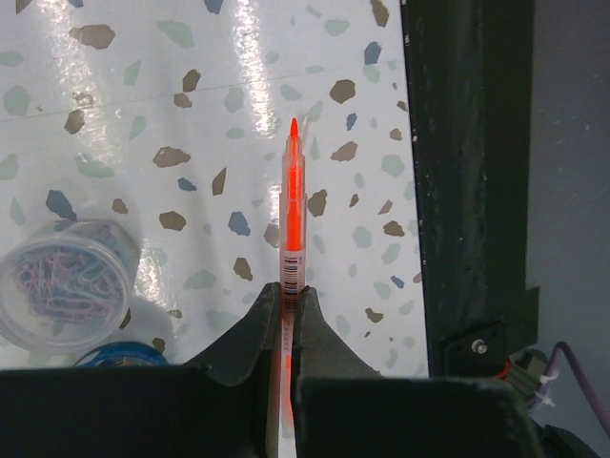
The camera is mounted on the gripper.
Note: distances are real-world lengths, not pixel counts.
distance from the spot at (x=233, y=286) to the spot at (x=33, y=138) is roughly 14.3 cm
The depth at the spot at (x=527, y=301) is 36.1 cm.
Of the spot at (x=469, y=251) and the spot at (x=33, y=138), the one in front from the camera's view is the spot at (x=33, y=138).
Measured from the camera, the spot at (x=376, y=342) is 31.4 cm away.
The depth gap between the spot at (x=233, y=286) and the farther spot at (x=487, y=175) is 4.6 cm.
The vector from the spot at (x=487, y=175) to the spot at (x=151, y=206) has a length of 25.6 cm.
The spot at (x=151, y=206) lies at roughly 22.6 cm from the camera.
The real-world distance between the spot at (x=527, y=301) and the spot at (x=469, y=251) is approximately 10.0 cm.
